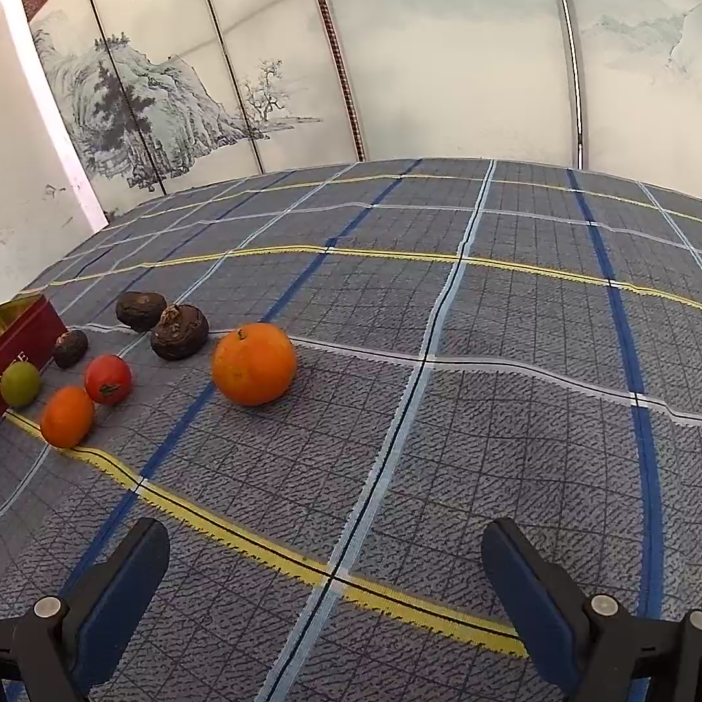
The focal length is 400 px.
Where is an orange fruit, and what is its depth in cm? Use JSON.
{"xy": [254, 359], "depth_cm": 17.3}
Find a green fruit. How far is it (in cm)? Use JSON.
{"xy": [20, 383], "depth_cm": 24.0}
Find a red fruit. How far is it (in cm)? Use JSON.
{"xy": [106, 380], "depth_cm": 20.7}
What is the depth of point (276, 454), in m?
0.17
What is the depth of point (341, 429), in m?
0.17
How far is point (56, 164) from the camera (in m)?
1.31
